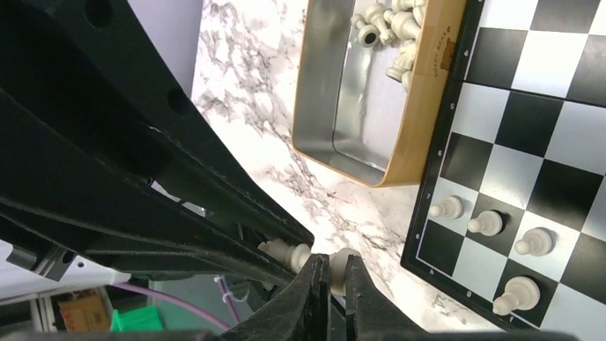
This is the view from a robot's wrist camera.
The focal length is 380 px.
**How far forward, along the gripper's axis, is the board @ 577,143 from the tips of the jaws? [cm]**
7.5 cm

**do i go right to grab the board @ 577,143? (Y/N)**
Y

